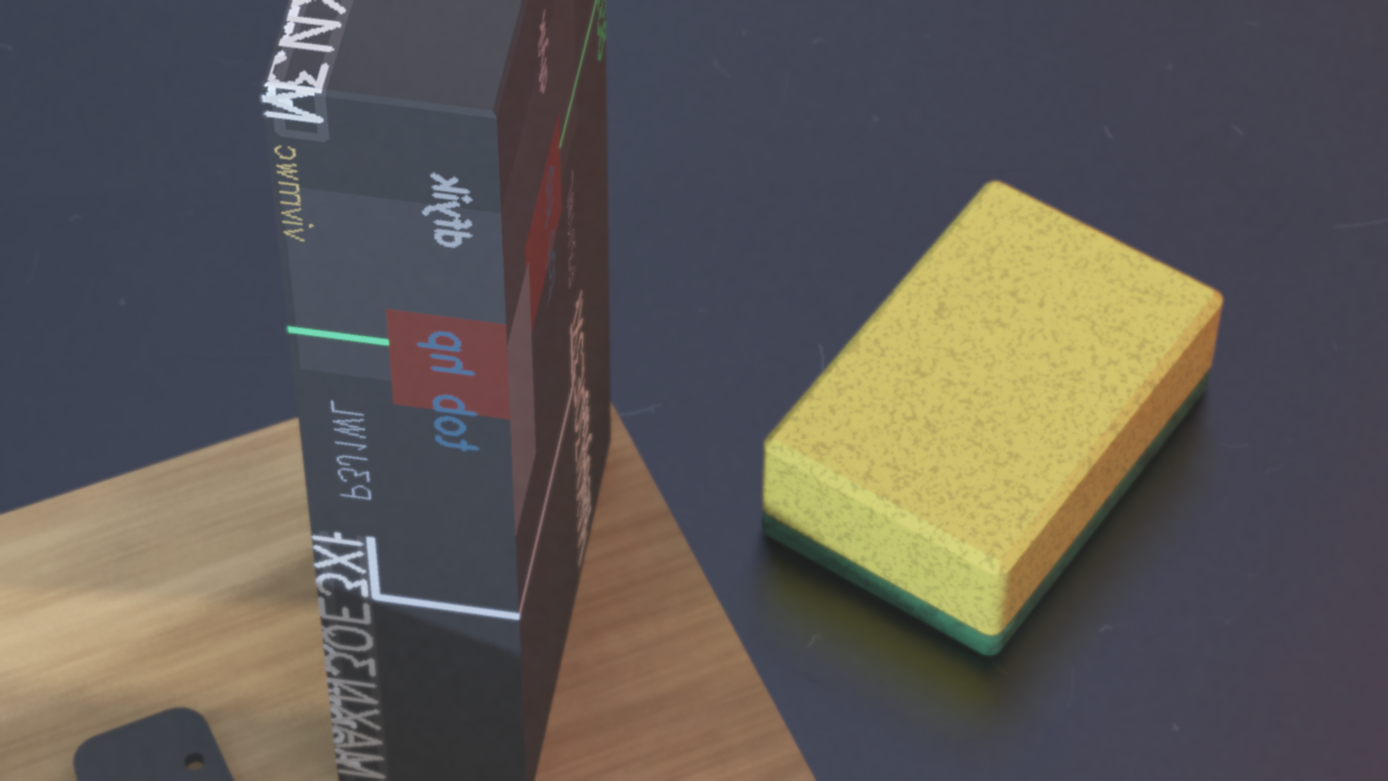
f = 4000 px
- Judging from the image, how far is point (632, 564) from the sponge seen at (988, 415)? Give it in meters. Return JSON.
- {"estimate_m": 0.078}
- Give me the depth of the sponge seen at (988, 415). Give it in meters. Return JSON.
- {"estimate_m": 0.795}
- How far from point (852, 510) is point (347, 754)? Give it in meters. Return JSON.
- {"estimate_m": 0.110}
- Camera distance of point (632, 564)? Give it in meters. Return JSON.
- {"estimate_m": 0.809}
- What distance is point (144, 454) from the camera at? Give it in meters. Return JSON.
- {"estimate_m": 0.826}
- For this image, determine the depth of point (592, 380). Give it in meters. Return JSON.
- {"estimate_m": 0.782}
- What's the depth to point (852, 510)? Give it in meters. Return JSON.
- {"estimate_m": 0.788}
